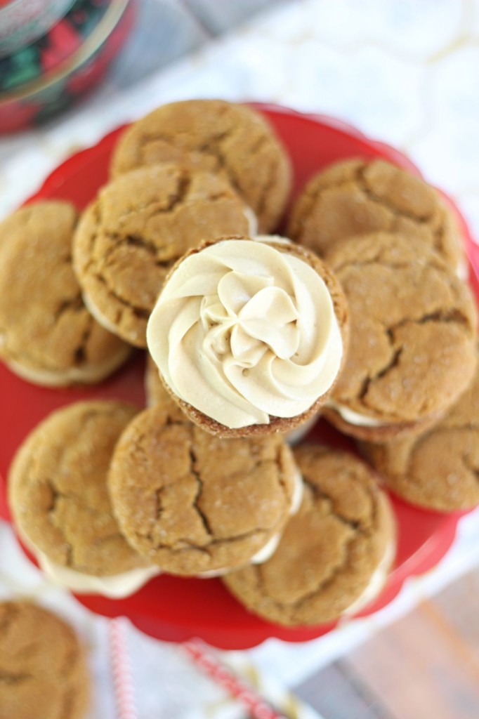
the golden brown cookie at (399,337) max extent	7.2 centimeters
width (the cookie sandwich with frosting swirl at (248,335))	6.1 centimeters
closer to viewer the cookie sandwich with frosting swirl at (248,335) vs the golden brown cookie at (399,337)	the cookie sandwich with frosting swirl
